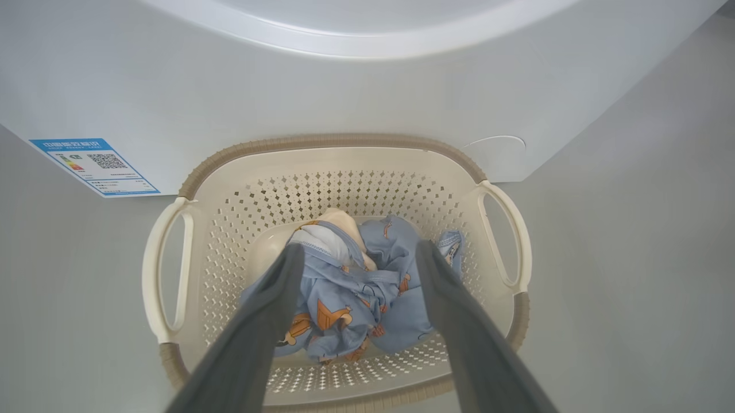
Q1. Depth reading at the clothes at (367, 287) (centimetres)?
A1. Approx. 27.6cm.

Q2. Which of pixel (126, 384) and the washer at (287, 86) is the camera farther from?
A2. Pixel (126, 384).

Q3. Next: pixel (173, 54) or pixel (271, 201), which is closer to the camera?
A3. Pixel (173, 54).

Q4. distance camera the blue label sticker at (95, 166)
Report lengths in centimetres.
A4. Approx. 27.7cm.

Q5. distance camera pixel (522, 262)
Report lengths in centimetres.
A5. Approx. 23.5cm.

